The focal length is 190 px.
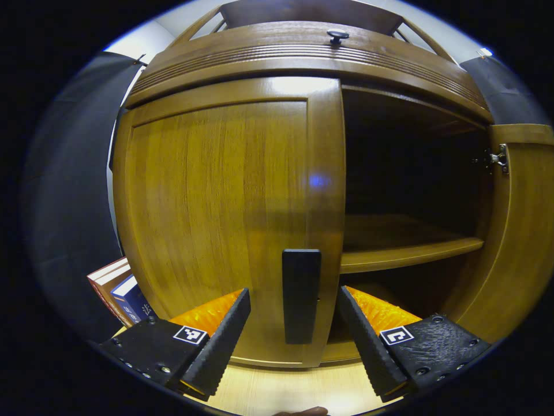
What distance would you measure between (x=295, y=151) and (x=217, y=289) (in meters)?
0.18

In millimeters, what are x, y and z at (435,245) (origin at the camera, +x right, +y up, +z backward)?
(209, -58, -174)

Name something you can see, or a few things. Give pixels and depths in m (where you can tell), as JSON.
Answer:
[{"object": "shelf", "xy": [407, 254], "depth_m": 0.169}, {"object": "drawer knob", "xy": [337, 36]}, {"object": "black vertical handle", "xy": [301, 294], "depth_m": 0.154}, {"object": "wooden shoe cabinet", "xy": [303, 58]}, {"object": "pale wooden floor", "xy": [291, 393]}]

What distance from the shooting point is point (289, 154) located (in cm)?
14.7

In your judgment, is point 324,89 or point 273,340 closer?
point 324,89

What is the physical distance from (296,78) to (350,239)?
233 millimetres

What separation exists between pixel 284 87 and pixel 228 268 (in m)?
0.20

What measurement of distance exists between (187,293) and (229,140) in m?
0.21

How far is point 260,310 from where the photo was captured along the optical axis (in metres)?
0.19

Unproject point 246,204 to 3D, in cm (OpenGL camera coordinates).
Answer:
(-2.7, 0.4, -16.1)

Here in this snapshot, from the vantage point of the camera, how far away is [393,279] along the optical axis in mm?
448

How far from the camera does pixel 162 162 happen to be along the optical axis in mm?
160

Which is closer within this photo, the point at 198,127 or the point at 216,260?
the point at 198,127

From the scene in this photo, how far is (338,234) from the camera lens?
0.16 metres

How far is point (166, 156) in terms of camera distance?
6.24 inches

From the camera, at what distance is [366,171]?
431mm

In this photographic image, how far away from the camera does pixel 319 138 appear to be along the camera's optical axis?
14.0 centimetres
